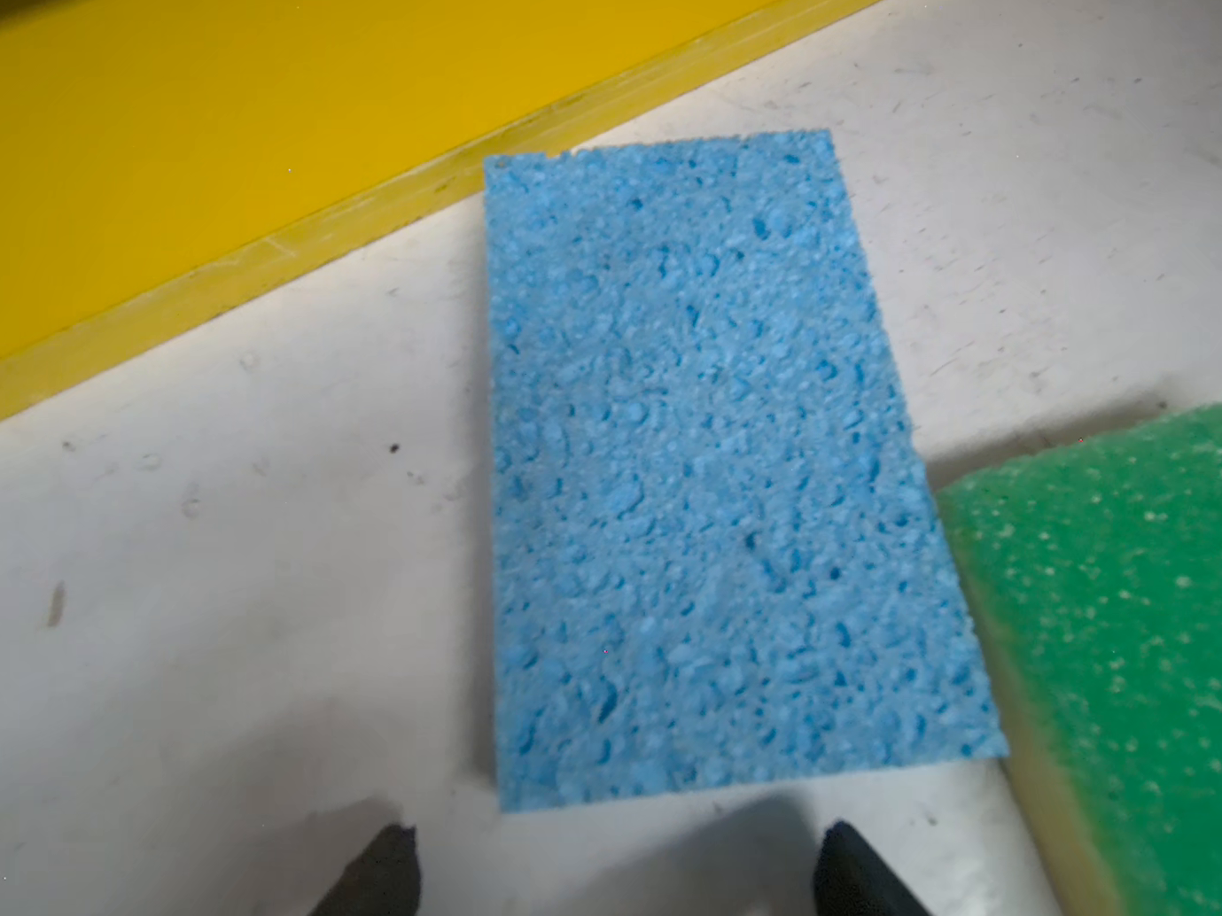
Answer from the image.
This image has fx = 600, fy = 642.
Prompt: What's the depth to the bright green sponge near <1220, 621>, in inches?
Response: 3.5 in.

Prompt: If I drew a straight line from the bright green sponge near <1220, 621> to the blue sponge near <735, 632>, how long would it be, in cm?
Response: 7.2 cm.

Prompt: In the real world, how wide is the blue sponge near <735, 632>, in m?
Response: 0.073 m.

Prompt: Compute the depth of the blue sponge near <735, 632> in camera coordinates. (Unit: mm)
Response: 95 mm.

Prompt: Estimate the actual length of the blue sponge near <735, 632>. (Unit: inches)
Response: 4.6 in.

